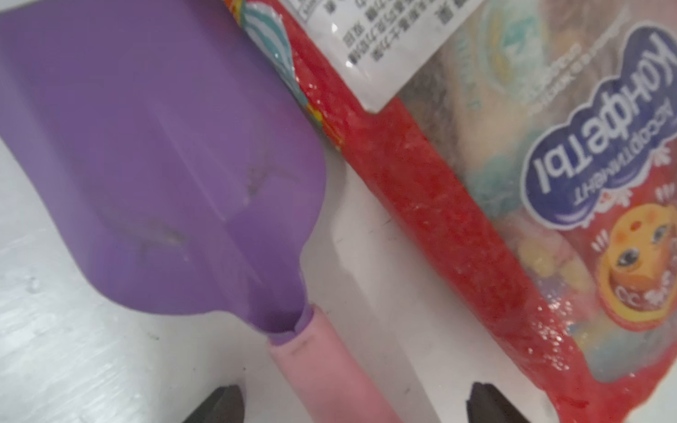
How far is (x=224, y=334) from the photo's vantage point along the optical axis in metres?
0.100

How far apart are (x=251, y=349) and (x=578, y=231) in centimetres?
11.1

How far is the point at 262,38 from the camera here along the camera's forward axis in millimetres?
85

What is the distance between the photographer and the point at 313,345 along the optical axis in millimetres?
96

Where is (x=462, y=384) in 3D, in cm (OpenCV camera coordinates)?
(5.5, 7.2, 13.5)

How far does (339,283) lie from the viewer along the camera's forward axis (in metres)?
0.116

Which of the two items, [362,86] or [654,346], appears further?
[654,346]

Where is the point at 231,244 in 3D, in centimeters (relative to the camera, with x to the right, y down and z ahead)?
(-3.1, 0.9, 8.7)

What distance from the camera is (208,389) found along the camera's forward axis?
9.8 cm

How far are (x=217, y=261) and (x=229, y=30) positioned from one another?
0.214 feet

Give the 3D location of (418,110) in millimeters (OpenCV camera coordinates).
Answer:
(21, -25, 83)

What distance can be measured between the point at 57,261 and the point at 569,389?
0.170 metres

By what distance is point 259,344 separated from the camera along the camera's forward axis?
10.4cm

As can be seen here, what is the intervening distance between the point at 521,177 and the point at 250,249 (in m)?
0.080

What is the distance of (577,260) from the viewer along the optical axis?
0.098m

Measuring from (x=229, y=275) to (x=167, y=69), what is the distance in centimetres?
5.8

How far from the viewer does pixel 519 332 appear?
10.3 cm

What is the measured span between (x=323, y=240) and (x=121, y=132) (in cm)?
7.0

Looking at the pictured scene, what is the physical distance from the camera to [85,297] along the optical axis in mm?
87

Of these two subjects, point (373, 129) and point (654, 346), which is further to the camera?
point (654, 346)

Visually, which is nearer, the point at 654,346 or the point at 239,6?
the point at 239,6
